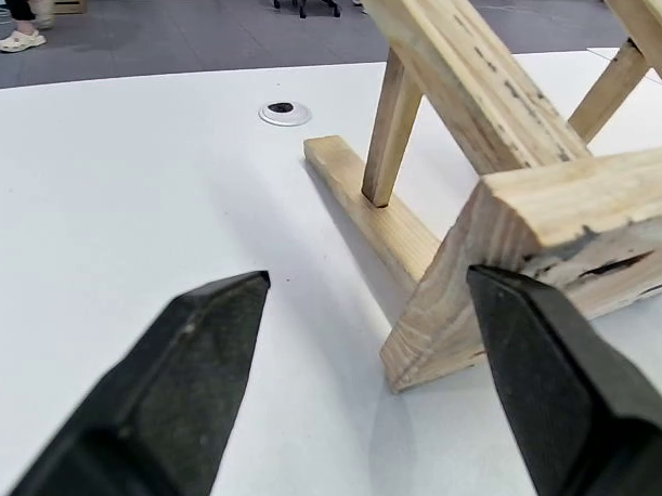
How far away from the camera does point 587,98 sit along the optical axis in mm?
287

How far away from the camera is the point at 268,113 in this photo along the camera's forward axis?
40.1 centimetres

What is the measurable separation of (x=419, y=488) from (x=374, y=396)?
0.048m

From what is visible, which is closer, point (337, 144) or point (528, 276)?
point (528, 276)

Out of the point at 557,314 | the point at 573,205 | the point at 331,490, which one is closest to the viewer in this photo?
the point at 557,314

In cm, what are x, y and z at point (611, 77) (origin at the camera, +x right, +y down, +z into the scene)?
(23.2, -14.1, 26.7)

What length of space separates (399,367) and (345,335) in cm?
5.1

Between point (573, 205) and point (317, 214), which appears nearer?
point (573, 205)

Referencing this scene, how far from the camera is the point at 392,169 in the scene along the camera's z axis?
25.6 cm

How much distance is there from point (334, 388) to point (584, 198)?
154 millimetres

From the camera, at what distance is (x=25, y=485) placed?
0.040 metres

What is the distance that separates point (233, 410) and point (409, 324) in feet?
0.314

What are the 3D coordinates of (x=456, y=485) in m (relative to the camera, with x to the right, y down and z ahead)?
(0.063, 0.120, 0.158)

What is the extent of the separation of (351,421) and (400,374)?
0.124ft

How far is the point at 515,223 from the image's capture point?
0.258 ft

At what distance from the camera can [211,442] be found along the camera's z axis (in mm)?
67

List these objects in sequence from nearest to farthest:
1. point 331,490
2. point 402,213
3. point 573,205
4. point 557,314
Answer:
point 557,314 → point 573,205 → point 331,490 → point 402,213

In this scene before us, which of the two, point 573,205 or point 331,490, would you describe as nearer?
point 573,205

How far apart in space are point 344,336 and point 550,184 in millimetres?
155

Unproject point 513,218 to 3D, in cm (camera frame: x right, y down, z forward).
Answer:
(4.4, -0.7, 7.9)

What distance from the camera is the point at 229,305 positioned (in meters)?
0.076

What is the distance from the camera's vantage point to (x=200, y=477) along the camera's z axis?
0.208 feet

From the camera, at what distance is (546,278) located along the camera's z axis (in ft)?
0.316
